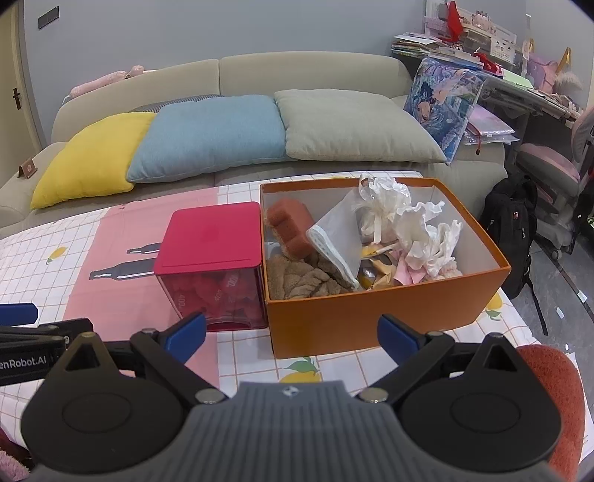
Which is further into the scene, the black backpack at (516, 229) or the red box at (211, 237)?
The black backpack.

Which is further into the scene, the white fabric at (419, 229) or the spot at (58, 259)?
The spot at (58, 259).

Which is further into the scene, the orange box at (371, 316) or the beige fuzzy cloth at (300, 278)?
The beige fuzzy cloth.

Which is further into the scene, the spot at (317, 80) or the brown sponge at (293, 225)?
The spot at (317, 80).

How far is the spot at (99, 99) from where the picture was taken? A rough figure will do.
101 centimetres.

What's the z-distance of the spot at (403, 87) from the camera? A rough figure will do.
119 centimetres.

